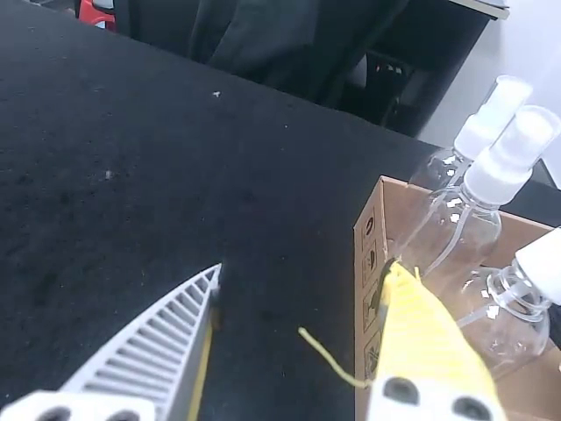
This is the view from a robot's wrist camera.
Query: dist the point at x=467, y=244 to the point at x=536, y=138?
A. 4.0cm
B. 6.6cm
Result: B
Query: dist the point at x=170, y=343 to the point at x=405, y=124?
A. 274.1cm
B. 189.6cm
Result: B
Query: dist the point at x=542, y=88 to the point at x=513, y=236?
A. 90.8cm
B. 251.6cm
C. 54.5cm
D. 151.1cm
Result: D
Query: depth of the point at x=405, y=124
A. 183.1cm
B. 312.5cm
Result: A
Query: Has the point at x=542, y=88 got more than 300cm of space between it and the camera?
A. No
B. Yes
Result: A
Query: What's nearer the camera in this picture, the point at x=170, y=343 or the point at x=513, y=236?
A. the point at x=513, y=236
B. the point at x=170, y=343
Result: B
Query: Quick one: the point at x=468, y=356 nearer the lens than the point at x=467, y=244?
A. Yes
B. No
Result: A
Query: Estimate how far from the lens the point at x=536, y=138 is.
A. 8.2cm
B. 16.0cm
Result: B
